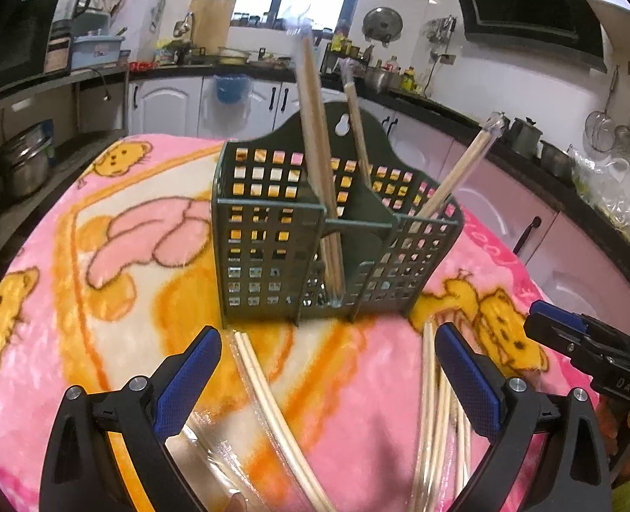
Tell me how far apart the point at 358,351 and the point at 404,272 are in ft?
0.244

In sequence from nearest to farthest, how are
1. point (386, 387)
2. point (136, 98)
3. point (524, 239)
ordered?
point (386, 387) → point (524, 239) → point (136, 98)

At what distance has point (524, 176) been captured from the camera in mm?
407

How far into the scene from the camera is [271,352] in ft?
0.605

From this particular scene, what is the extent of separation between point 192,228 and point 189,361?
0.224 m

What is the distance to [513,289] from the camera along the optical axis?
0.316m

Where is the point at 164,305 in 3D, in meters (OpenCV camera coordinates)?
(-0.125, 0.040, 0.192)

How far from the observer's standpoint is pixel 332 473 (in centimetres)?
12.1

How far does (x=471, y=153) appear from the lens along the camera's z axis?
17.3 centimetres

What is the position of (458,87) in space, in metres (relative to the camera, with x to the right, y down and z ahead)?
(0.835, -0.999, 1.149)

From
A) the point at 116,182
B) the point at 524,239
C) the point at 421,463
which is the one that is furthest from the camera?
the point at 524,239

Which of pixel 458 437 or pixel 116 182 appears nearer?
pixel 458 437

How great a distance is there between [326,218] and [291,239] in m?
0.026

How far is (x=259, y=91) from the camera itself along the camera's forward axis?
113.2cm

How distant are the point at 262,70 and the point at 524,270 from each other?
4.404ft

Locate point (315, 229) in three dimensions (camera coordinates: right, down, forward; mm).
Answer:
(0, -16, 157)

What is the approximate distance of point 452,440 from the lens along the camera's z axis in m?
0.141

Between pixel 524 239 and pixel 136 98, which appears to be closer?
pixel 524 239

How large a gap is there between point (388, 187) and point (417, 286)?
3.77 inches

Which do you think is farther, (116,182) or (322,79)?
(322,79)

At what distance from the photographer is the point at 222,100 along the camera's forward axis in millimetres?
1061

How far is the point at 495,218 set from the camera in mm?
511

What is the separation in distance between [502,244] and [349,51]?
5.559 feet
